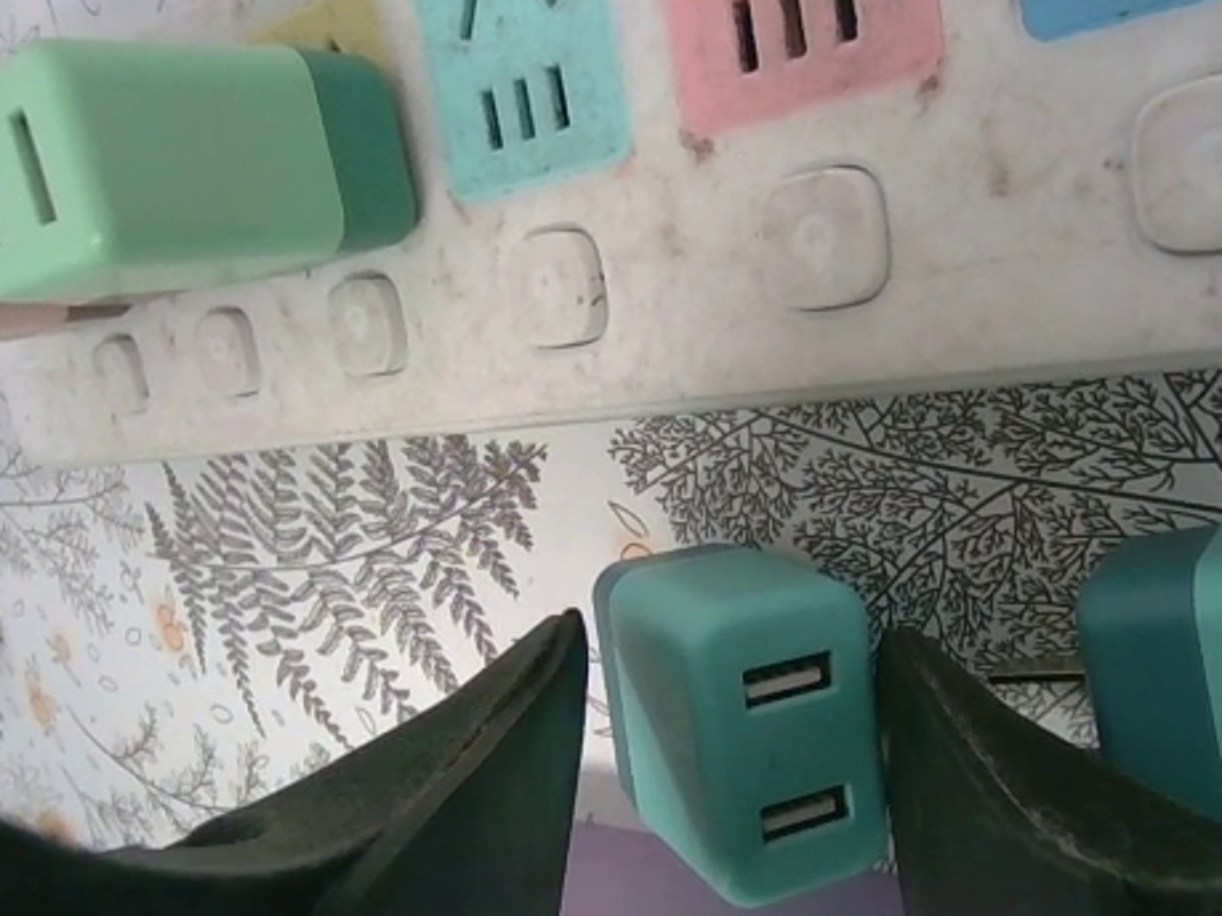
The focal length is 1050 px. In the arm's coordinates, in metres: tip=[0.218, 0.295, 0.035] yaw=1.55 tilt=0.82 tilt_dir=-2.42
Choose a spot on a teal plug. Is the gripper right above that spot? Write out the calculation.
Teal plug: pixel (744, 760)
Where the gripper would land: (730, 649)
Gap right in the image ≈ 0.016 m
Gap up in the image ≈ -0.004 m
Image right, in the arm's axes = (cos(yaw), sin(yaw)) = (cos(1.55), sin(1.55)) = (0.021, 1.000)
Image up, in the arm's axes = (-sin(yaw), cos(yaw)) = (-1.000, 0.021)
Move = gap right · image right + gap up · image up = 0.016 · (0.021, 1.000) + (-0.004) · (-1.000, 0.021) = (0.004, 0.016) m
Target = tip + move = (0.218, 0.295) + (0.004, 0.016) = (0.222, 0.311) m
Distance to move = √(0.004² + 0.016²) = 0.016 m
Lined up (within 0.02 m)? 0.016 < 0.02, so yes
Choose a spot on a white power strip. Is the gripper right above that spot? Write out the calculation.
White power strip: pixel (951, 227)
Where the gripper would land: (730, 649)
Gap right in the image ≈ 0.034 m
Gap up in the image ≈ 0.059 m
Image right, in the arm's axes = (cos(yaw), sin(yaw)) = (cos(1.55), sin(1.55)) = (0.021, 1.000)
Image up, in the arm's axes = (-sin(yaw), cos(yaw)) = (-1.000, 0.021)
Move = gap right · image right + gap up · image up = 0.034 · (0.021, 1.000) + 0.059 · (-1.000, 0.021) = (-0.058, 0.035) m
Target = tip + move = (0.218, 0.295) + (-0.058, 0.035) = (0.160, 0.330) m
Distance to move = √((-0.058)² + 0.035²) = 0.068 m
Lined up (within 0.02 m)? 0.068 ≥ 0.02, so no
